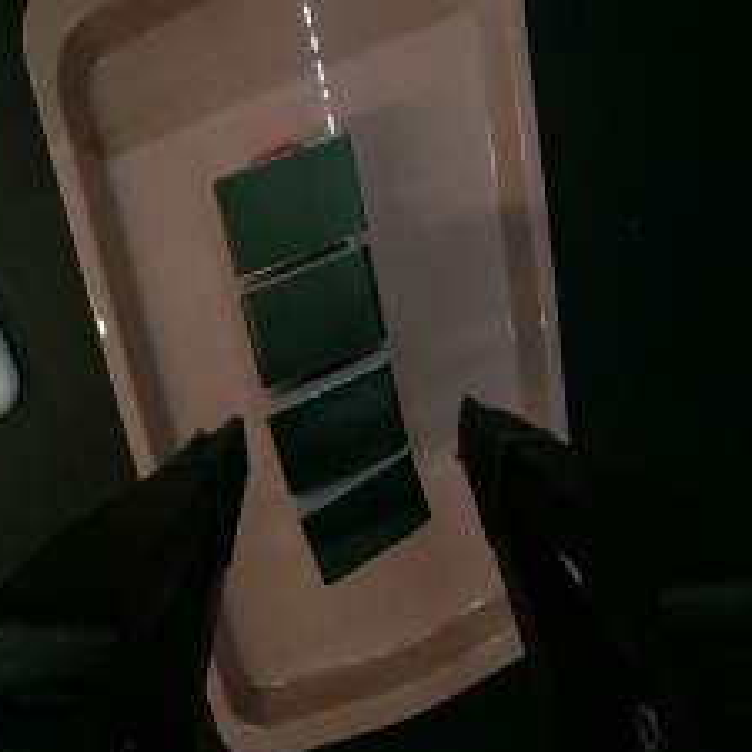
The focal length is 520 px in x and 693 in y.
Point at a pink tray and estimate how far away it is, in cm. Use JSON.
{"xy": [132, 182], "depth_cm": 17.3}
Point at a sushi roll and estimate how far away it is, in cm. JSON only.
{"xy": [325, 349], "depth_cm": 15.4}
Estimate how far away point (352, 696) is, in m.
0.210
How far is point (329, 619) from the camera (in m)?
0.212
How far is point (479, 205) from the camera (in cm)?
19.1
